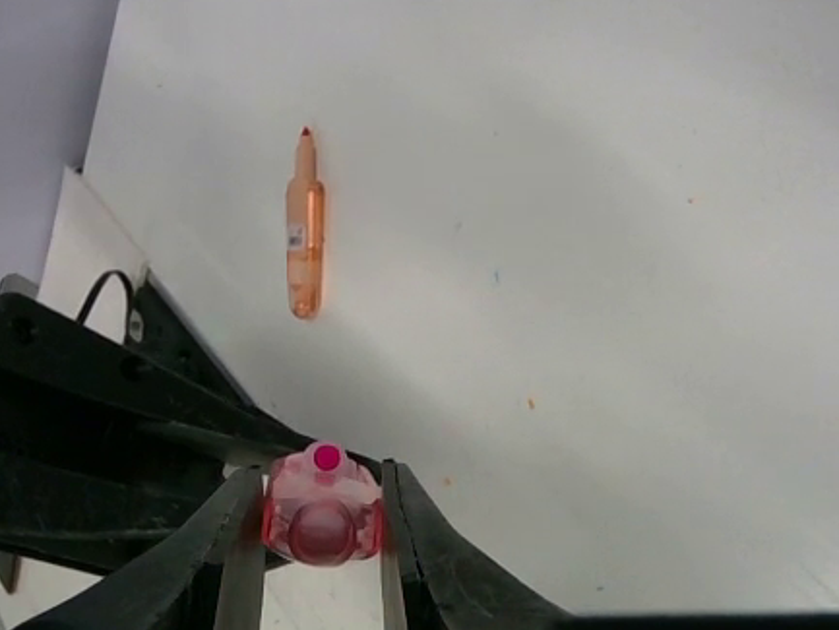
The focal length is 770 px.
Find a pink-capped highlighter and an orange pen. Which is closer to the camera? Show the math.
Pink-capped highlighter: at (324, 501), depth ≈ 15.2 cm
Orange pen: at (303, 200), depth ≈ 46.9 cm
Compare the depths: 15.2 < 46.9
Closer: pink-capped highlighter
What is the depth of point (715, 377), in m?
0.31
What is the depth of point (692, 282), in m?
0.31
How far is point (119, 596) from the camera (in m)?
0.08
